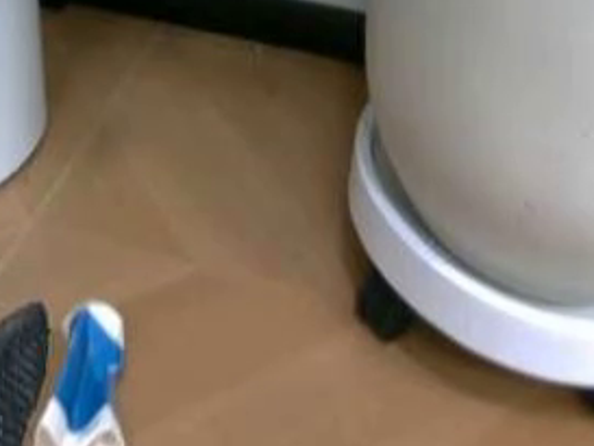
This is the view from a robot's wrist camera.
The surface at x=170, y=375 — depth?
65.9 centimetres
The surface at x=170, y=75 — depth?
102.6 centimetres
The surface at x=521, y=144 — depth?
54.0 centimetres
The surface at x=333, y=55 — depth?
110.4 centimetres
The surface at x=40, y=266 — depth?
74.0 centimetres
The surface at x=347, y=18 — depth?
108.4 centimetres
